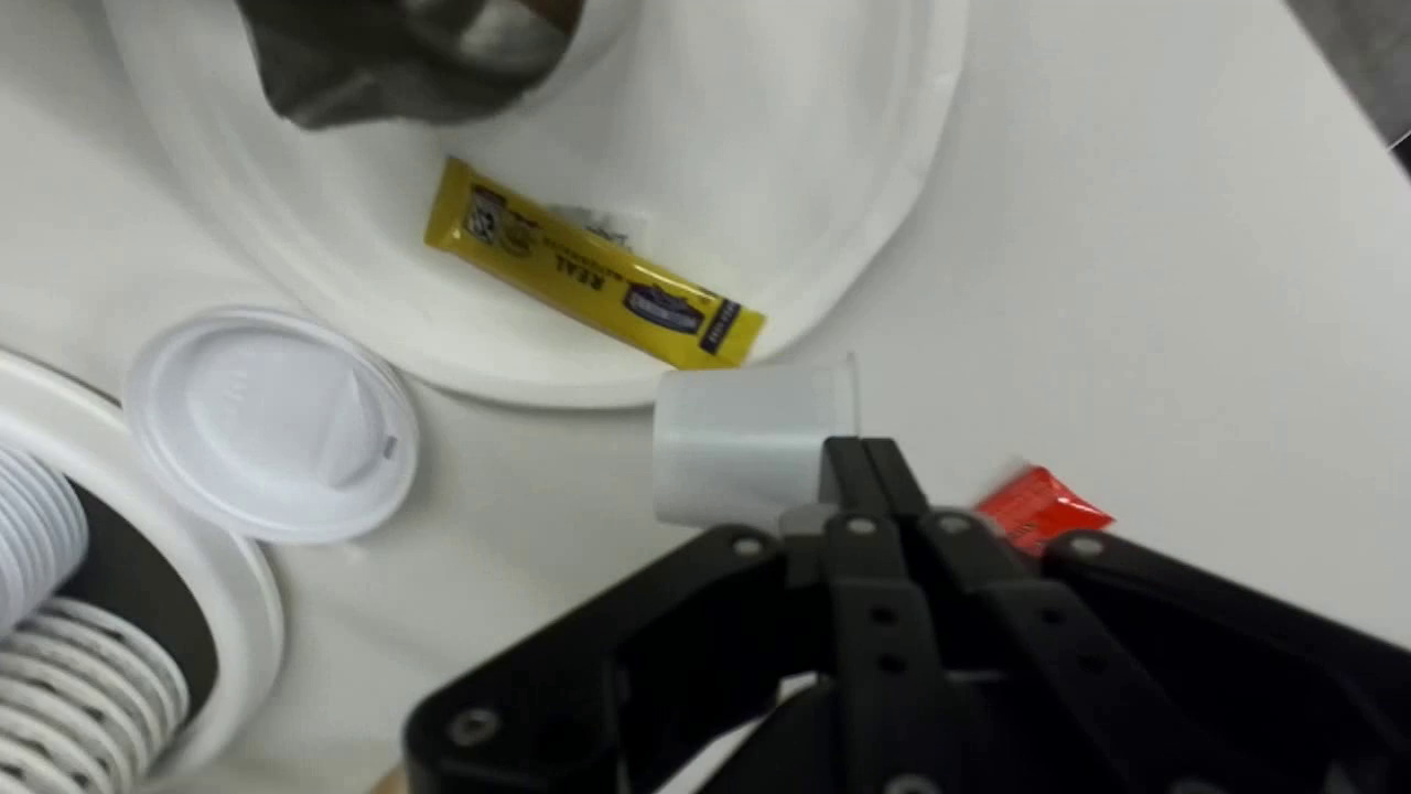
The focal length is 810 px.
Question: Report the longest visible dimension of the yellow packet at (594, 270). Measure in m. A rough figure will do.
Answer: 0.11 metres, roughly.

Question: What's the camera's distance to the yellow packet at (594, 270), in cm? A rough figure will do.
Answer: Roughly 25 centimetres.

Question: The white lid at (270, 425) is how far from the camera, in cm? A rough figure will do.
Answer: The white lid at (270, 425) sits about 28 centimetres away.

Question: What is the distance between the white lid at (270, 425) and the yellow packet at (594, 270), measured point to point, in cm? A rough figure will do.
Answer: The distance is about 13 centimetres.

